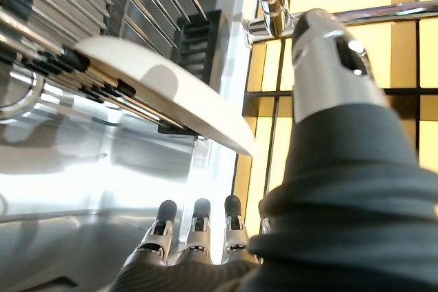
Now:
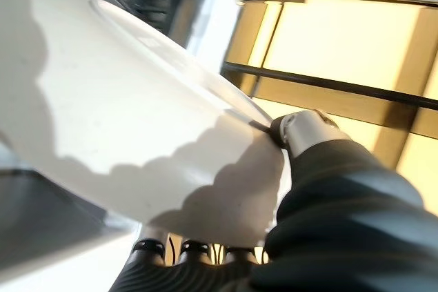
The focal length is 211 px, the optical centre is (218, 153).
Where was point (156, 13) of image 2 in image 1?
[197, 65]
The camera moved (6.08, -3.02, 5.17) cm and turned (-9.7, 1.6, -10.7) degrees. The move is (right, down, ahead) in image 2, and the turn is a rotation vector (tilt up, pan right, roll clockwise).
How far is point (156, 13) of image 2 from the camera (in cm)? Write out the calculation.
Same point in image 1: (197, 65)
Lens distortion: small
Without the rotation = (197, 65) rotated by (9.7, -1.6, 10.7) degrees = (211, 16)
Shift in x = 211 - 156 = 55 px
Pixels from centre = 211 - 218 = -7 px
Depth = (focal length · move right - pixels from centre · move ahead) / shift = (211 · 6.08 - (-7) · 5.17) / 55 = (1282.88 - (-36.19)) / 55 = 1319.07 / 55 = 24.0 cm
